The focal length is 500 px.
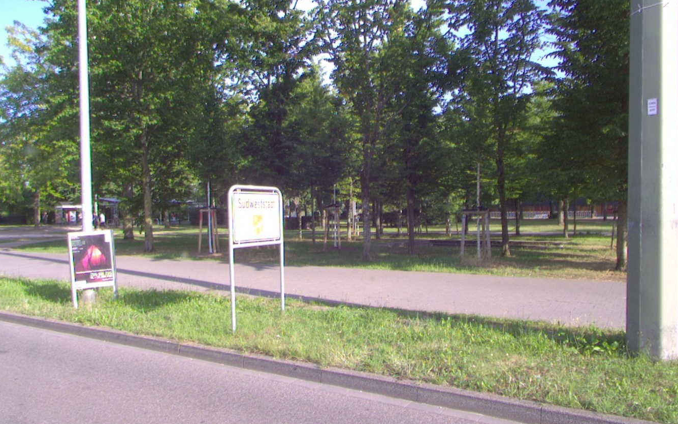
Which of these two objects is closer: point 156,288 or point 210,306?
point 210,306

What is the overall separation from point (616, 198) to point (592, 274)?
4.93 ft

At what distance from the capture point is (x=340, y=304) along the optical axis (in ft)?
24.0

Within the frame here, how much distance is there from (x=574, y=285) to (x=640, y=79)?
4.66m

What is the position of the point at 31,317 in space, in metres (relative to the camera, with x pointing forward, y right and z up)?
(7.63, -4.73, -1.56)

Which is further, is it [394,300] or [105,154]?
[105,154]

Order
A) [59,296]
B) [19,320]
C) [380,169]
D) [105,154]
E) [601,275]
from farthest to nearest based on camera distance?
[105,154] → [380,169] → [601,275] → [59,296] → [19,320]

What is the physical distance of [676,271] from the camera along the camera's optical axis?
4.55 metres

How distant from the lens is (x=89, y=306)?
296 inches

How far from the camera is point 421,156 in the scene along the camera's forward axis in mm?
15554

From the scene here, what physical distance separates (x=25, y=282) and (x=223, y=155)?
700 centimetres

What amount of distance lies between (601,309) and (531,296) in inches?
46.2

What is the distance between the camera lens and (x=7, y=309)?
8.22 m

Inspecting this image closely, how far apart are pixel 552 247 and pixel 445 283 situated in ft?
37.4

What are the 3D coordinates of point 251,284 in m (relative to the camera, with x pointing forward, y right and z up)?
(9.68, -1.71, -1.36)

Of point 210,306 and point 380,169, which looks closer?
point 210,306

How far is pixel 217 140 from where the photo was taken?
16.6 m

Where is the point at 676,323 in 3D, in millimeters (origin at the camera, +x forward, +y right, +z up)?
(4521, 3075, -971)

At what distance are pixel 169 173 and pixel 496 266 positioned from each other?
13.7 metres

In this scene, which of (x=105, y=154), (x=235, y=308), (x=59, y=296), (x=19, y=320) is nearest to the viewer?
(x=235, y=308)

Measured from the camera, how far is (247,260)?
14128mm

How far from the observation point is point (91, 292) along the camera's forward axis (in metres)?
8.22

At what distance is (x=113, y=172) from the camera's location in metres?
17.8
